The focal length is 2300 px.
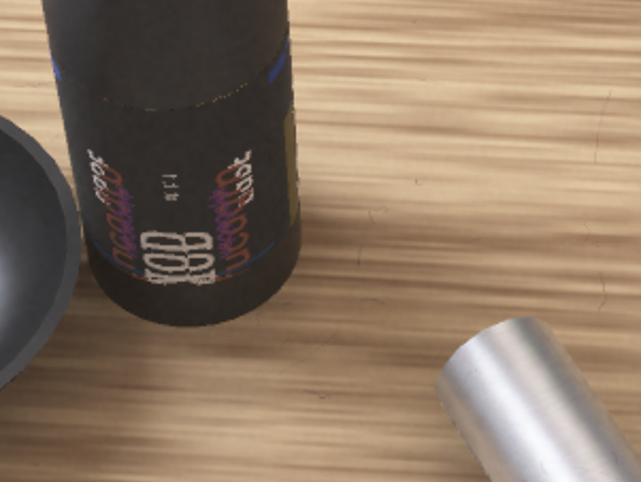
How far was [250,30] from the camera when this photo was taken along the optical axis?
42.7cm

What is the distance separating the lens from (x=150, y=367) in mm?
483

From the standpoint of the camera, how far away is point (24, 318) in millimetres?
479

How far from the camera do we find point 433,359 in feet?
1.581

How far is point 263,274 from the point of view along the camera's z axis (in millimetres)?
484

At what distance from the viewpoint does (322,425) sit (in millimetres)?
473

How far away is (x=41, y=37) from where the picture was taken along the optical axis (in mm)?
540

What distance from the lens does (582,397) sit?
17.55 inches
